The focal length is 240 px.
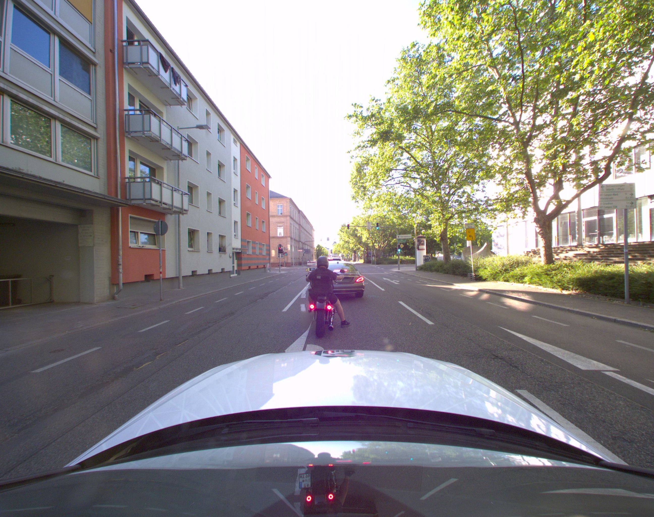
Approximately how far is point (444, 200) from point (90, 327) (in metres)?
19.1

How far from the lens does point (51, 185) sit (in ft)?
21.9

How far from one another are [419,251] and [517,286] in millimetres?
21116

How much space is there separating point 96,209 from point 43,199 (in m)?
1.62

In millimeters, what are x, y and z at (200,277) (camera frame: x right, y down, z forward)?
(-8419, 1296, 15768)

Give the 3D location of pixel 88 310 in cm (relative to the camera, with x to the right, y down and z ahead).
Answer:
(-779, 170, 785)

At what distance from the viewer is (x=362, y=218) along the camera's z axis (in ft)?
175

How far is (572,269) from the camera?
9.86 metres

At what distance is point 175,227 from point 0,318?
730 cm

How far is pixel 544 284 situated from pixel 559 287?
692mm

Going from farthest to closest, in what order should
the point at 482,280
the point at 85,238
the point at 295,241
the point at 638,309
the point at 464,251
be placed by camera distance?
the point at 295,241 > the point at 464,251 > the point at 482,280 > the point at 85,238 > the point at 638,309

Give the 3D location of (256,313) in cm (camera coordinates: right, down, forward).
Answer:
(-220, 163, 718)

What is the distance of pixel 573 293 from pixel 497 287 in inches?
103

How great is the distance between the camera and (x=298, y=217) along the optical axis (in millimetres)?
60818

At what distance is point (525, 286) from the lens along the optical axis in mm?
10842

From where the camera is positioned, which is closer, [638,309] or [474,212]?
[638,309]

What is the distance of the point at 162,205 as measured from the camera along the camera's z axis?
34.8ft

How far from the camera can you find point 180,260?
13.1m

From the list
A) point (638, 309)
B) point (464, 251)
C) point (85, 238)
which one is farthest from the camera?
point (464, 251)

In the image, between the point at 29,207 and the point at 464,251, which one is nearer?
the point at 29,207

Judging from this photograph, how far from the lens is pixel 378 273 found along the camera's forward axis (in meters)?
25.0

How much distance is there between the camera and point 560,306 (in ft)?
24.3

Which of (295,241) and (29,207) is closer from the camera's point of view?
(29,207)
